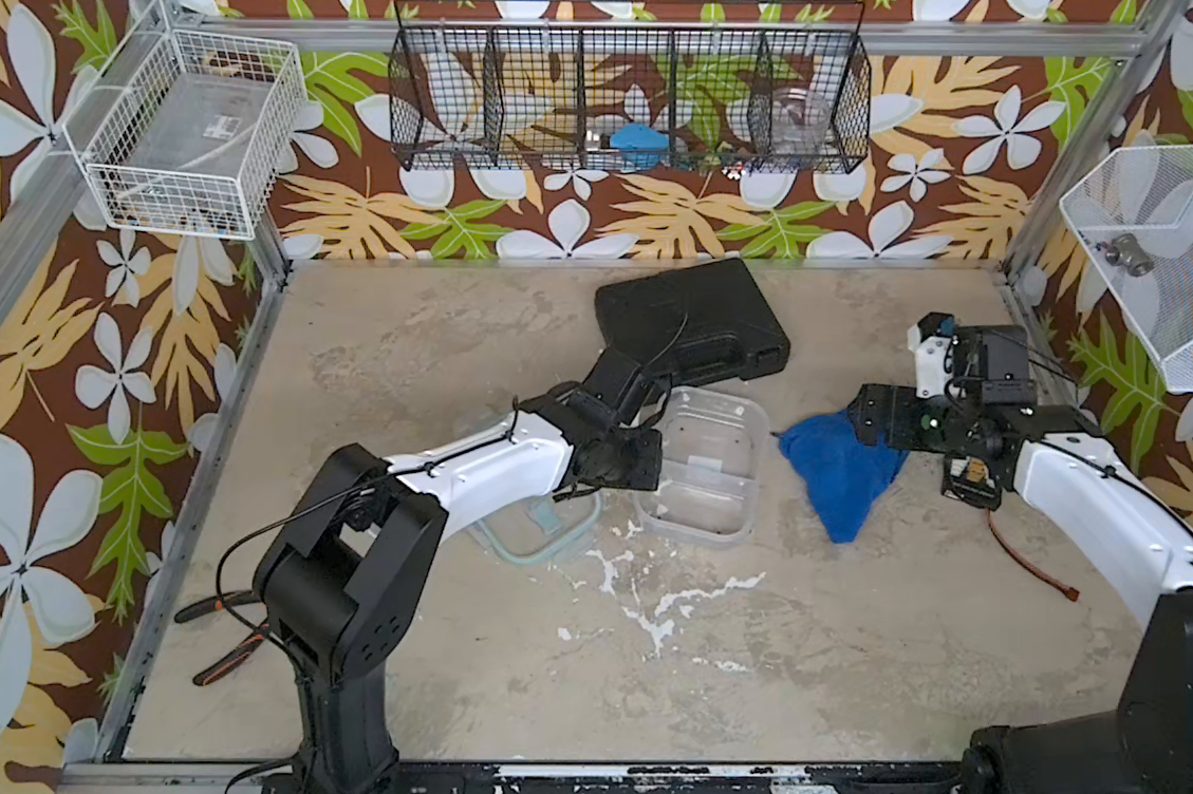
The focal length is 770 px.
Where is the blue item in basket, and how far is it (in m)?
(644, 147), 0.958 m
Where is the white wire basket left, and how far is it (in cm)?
(190, 132), 86.6 cm
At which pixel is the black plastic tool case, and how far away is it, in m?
(714, 321), 1.090 m
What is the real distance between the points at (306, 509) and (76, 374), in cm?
45.7
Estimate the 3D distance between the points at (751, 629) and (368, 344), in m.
0.657
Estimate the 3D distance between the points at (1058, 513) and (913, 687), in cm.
35.3
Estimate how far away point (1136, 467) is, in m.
0.994
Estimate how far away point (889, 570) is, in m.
0.925
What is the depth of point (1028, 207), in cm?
118.4
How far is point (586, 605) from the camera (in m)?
0.894
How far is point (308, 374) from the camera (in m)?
1.099
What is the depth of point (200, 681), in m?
0.823
